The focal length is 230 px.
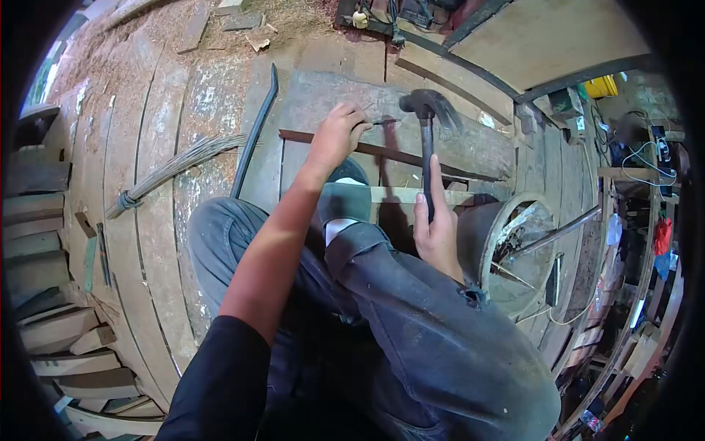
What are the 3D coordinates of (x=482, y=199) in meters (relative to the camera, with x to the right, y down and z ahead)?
(0.371, -0.073, 0.550)

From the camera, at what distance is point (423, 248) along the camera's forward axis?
0.310 metres

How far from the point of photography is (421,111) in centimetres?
25.8

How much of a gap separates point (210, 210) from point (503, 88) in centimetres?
79.6

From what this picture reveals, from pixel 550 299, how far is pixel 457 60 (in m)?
0.951

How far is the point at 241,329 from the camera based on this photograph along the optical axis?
192 millimetres

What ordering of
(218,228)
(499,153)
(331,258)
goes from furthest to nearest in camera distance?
(499,153) → (331,258) → (218,228)

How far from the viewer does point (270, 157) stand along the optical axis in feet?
1.484

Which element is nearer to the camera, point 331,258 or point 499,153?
point 331,258

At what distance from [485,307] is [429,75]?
54.6 centimetres

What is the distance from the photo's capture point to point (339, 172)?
0.433 metres

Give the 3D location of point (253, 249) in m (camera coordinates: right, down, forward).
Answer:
(-0.113, 0.028, 0.247)

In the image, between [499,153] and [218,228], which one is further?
[499,153]

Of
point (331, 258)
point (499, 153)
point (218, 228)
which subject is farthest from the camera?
point (499, 153)

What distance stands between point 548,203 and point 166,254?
1.262 m

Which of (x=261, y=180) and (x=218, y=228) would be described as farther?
(x=261, y=180)

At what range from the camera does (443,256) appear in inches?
11.96

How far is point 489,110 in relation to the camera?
49.9 cm

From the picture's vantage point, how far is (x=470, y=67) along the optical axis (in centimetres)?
43.3

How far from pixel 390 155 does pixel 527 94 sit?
20.42 inches

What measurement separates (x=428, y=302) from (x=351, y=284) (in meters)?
0.127

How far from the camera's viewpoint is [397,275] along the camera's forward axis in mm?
274

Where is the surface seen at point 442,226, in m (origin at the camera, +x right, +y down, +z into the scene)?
(0.128, 0.001, 0.295)
